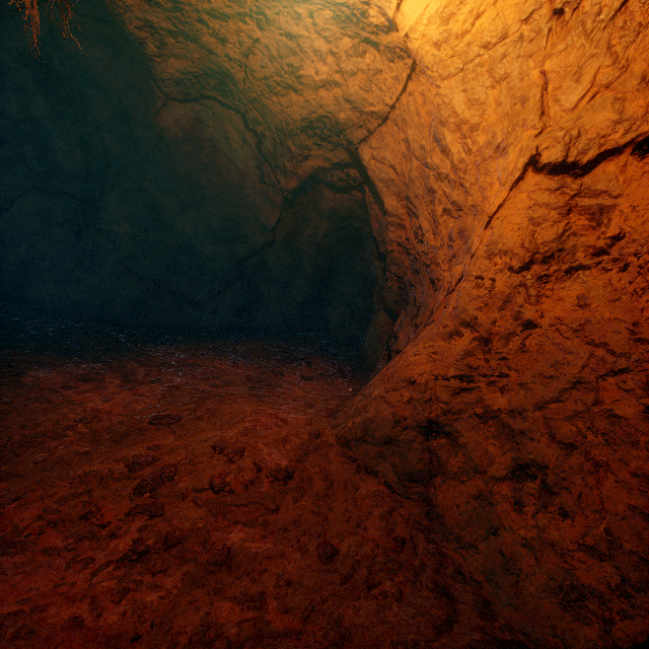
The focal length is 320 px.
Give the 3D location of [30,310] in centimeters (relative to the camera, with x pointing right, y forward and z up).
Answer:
(-584, 645, 27)

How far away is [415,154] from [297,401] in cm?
376

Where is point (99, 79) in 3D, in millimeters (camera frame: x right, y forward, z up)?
(-4259, 6152, 4643)

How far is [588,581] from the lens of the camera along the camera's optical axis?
131 centimetres

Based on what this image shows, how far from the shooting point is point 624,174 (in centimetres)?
180

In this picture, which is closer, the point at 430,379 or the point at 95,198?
the point at 430,379

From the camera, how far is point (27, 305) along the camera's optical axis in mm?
6590

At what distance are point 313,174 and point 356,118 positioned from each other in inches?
68.8

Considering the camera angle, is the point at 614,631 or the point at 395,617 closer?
the point at 614,631

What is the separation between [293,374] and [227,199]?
15.2ft

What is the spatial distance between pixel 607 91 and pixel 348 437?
2.98 metres

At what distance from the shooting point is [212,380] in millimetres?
4074

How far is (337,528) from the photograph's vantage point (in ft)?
6.60

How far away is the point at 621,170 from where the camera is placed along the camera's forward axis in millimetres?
1824

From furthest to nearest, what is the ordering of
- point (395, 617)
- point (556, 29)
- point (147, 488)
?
point (556, 29) → point (147, 488) → point (395, 617)

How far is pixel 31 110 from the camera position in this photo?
253 inches

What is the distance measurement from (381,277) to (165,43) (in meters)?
5.09

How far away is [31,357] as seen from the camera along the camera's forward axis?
12.9 ft

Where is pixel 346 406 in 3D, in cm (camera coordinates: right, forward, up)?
(23, 339, -85)

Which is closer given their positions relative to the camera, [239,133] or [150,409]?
[150,409]

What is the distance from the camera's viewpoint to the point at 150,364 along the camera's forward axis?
13.9 ft

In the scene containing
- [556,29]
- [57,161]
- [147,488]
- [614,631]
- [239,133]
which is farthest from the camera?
[57,161]

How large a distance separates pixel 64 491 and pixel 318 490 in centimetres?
157
